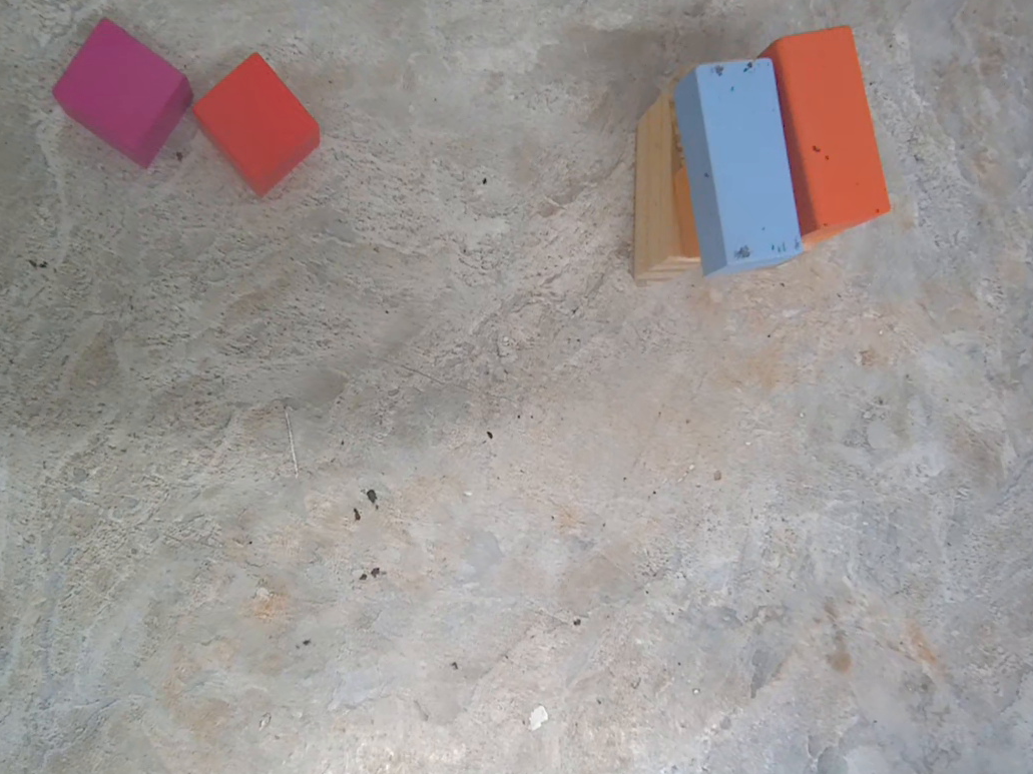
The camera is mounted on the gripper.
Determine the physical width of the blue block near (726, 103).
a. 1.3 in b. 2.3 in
a
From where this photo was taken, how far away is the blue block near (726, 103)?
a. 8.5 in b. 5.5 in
a
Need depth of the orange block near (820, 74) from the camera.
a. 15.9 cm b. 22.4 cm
b
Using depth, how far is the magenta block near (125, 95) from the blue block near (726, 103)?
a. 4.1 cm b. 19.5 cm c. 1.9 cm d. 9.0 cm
b
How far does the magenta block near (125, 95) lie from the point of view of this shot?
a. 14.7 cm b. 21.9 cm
b
